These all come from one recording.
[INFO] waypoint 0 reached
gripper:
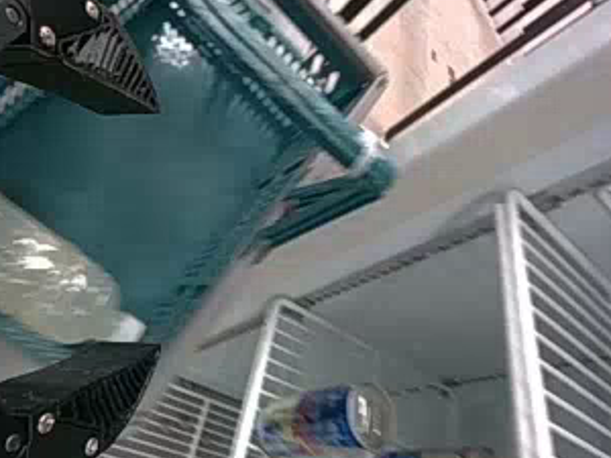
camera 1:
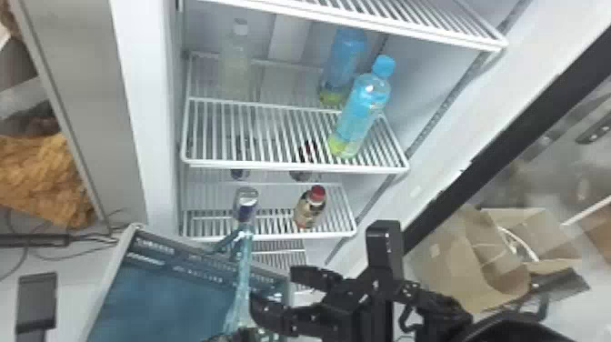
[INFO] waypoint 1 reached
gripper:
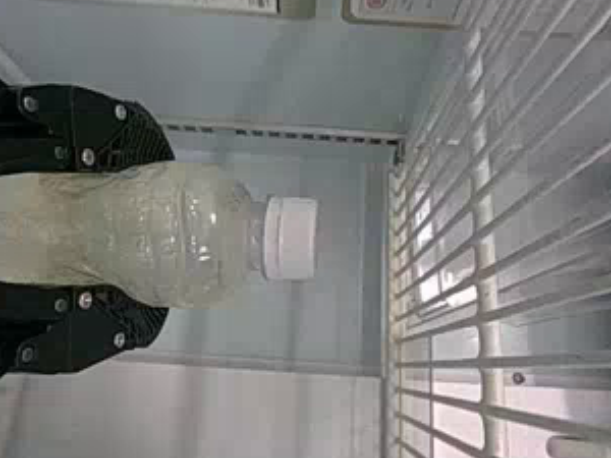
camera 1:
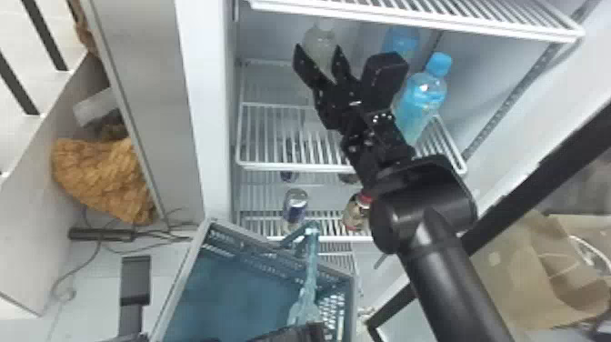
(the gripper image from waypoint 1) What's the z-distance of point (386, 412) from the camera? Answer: The camera sees point (386, 412) at a depth of 320 mm.
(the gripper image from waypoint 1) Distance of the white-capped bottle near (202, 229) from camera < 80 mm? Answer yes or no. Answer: No
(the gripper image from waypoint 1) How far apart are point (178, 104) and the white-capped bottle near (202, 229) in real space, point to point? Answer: The 3D distance between point (178, 104) and the white-capped bottle near (202, 229) comes to 238 mm.
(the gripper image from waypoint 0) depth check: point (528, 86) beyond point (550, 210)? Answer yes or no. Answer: No
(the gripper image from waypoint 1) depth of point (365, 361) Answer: Point (365, 361) lies at roughly 354 mm from the camera.
